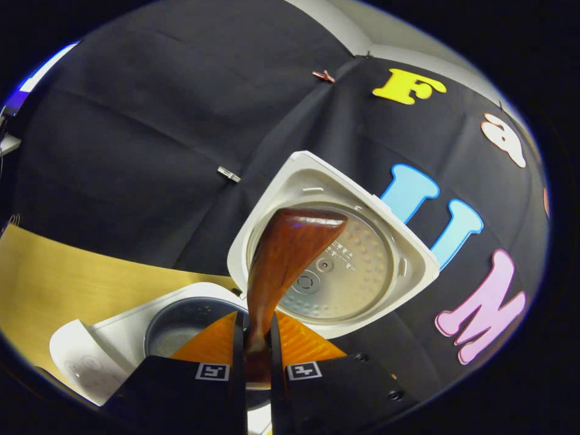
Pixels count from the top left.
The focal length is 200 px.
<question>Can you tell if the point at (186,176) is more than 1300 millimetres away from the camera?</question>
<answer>no</answer>
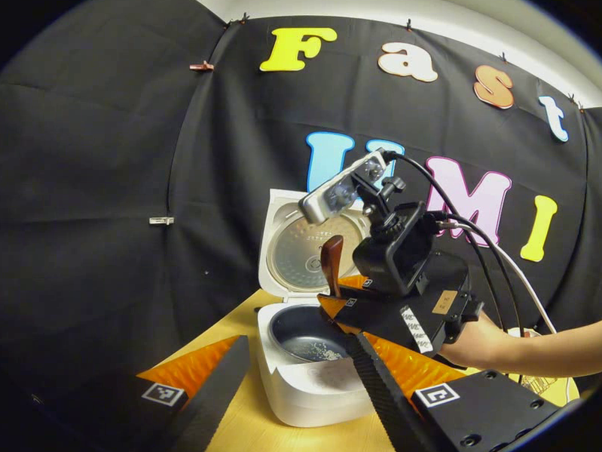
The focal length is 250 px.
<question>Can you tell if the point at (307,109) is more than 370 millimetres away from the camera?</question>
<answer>yes</answer>
